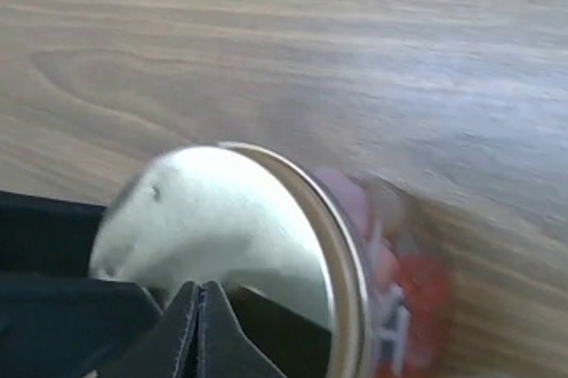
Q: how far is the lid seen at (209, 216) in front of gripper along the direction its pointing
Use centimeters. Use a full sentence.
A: Counting only the direction the gripper points, the lid seen at (209, 216) is ahead of the jaw tips by 1.7 centimeters.
